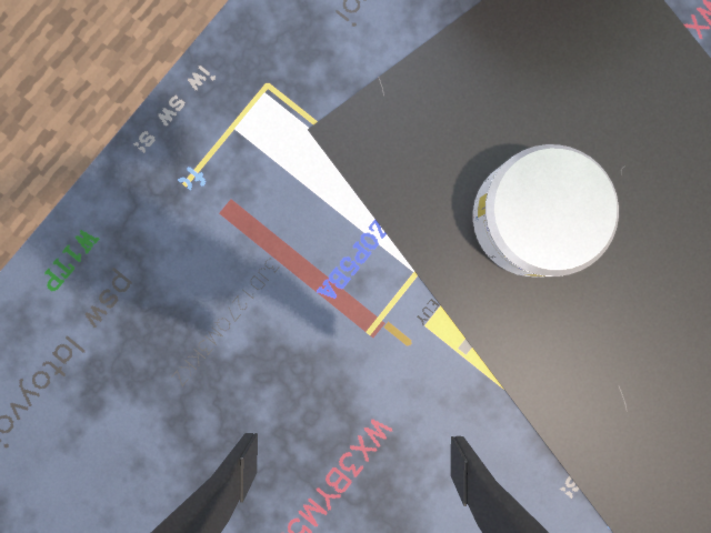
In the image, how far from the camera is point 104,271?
0.890ft

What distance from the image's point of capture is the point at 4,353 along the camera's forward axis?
10.60 inches

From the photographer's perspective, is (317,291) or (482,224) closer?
(482,224)

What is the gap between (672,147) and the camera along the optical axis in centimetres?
27.2

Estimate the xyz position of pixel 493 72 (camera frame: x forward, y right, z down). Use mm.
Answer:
(274, 101, -142)

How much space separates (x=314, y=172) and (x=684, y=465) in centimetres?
33.5

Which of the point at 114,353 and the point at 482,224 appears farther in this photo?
the point at 114,353

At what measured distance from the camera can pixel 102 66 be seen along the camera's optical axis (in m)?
1.02

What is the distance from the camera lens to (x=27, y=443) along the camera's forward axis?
26.7 cm

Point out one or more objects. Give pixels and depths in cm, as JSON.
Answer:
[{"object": "can", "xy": [546, 212], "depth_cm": 23.5}]

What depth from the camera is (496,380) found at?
268mm

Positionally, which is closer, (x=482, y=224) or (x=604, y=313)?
(x=482, y=224)

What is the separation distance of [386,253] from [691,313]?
222 millimetres

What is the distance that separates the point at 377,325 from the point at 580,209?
5.99 inches

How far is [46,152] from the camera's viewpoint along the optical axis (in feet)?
3.31

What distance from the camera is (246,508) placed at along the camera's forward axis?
0.869 feet

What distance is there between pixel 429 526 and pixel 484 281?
17.8 centimetres

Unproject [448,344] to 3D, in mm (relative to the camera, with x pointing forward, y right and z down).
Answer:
(269, 67, 56)
